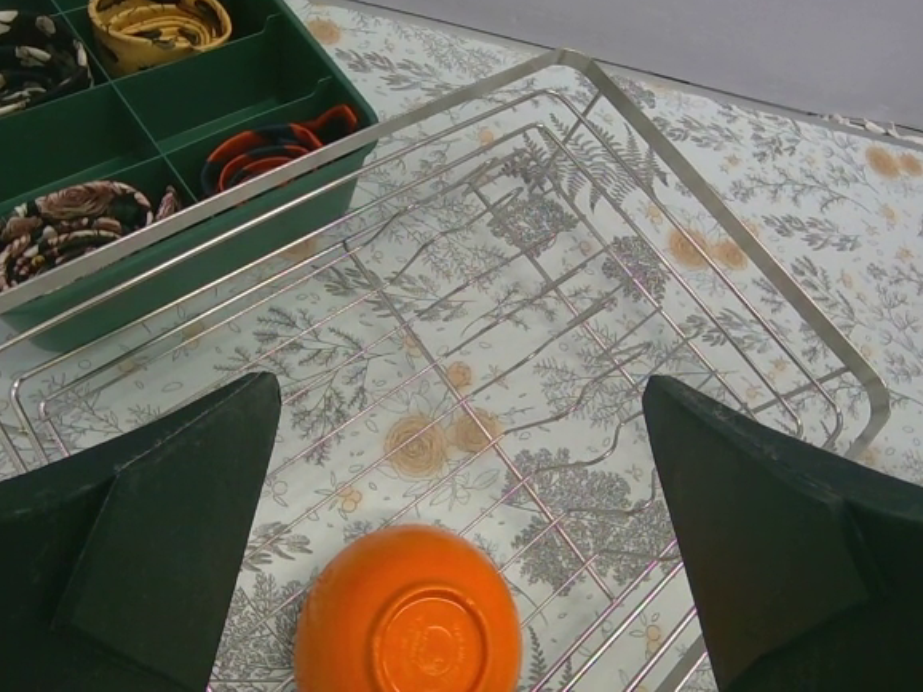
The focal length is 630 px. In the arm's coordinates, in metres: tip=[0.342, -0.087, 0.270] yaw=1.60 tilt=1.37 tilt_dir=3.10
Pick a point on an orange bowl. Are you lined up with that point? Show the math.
Orange bowl: at (409, 611)
Spot straight below the gripper: (339, 535)
Error right in the picture ≈ 0.027 m
Error up in the picture ≈ -0.042 m
Picture right, in the arm's axes = (cos(yaw), sin(yaw)) = (cos(1.60), sin(1.60)) = (-0.029, 1.000)
Picture up, in the arm's axes = (-sin(yaw), cos(yaw)) = (-1.000, -0.029)
Move = error right * picture right + error up * picture up = 0.027 * (-0.029, 1.000) + (-0.042) * (-1.000, -0.029) = (0.041, 0.028) m
New position = tip + move = (0.342, -0.087) + (0.041, 0.028) = (0.383, -0.059) m
Distance to move = sqrt(0.041^2 + 0.028^2) = 0.050 m
Lined up (within 0.02 m)? 0.050 >= 0.02, so no
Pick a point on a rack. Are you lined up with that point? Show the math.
Rack: at (530, 259)
Spot straight below the gripper: (339, 535)
Error right in the picture ≈ 0.120 m
Error up in the picture ≈ 0.198 m
Picture right, in the arm's axes = (cos(yaw), sin(yaw)) = (cos(1.60), sin(1.60)) = (-0.029, 1.000)
Picture up, in the arm's axes = (-sin(yaw), cos(yaw)) = (-1.000, -0.029)
Move = error right * picture right + error up * picture up = 0.120 * (-0.029, 1.000) + 0.198 * (-1.000, -0.029) = (-0.201, 0.114) m
New position = tip + move = (0.342, -0.087) + (-0.201, 0.114) = (0.141, 0.027) m
Distance to move = sqrt((-0.201)^2 + 0.114^2) = 0.231 m
Lined up (within 0.02 m)? 0.231 >= 0.02, so no
